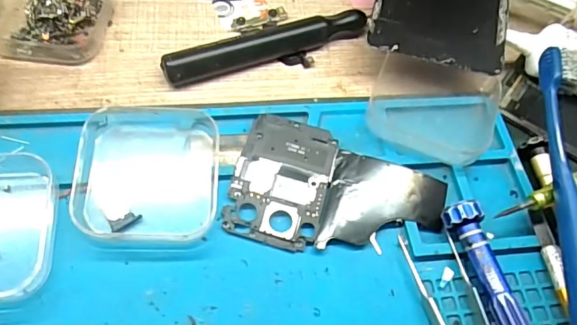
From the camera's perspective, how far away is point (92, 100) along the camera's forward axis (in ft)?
0.833

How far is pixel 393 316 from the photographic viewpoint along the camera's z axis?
0.207 m

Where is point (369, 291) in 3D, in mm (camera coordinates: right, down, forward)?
(35, 57, 212)

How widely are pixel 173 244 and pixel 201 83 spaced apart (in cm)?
10.0

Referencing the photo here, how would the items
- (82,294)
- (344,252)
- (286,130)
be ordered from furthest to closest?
(286,130) → (344,252) → (82,294)

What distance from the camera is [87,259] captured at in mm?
204

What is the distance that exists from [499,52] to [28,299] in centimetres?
25.8

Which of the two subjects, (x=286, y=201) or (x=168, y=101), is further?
(x=168, y=101)

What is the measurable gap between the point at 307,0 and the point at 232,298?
7.88 inches

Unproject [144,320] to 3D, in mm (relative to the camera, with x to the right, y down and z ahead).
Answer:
(-59, 65, 194)

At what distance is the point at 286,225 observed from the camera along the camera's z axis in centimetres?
21.9

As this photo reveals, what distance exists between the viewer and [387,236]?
225mm

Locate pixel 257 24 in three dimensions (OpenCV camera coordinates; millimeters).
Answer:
(-19, -85, 292)

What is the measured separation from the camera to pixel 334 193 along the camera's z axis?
0.751 ft

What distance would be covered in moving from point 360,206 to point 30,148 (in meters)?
0.162

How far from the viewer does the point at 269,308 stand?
0.203 metres

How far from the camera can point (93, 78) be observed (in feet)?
0.856

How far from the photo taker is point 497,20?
0.272 meters

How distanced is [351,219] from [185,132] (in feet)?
0.301

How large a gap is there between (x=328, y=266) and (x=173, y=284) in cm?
6.9

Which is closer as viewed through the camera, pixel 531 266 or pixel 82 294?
pixel 82 294

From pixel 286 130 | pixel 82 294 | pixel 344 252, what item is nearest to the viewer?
pixel 82 294
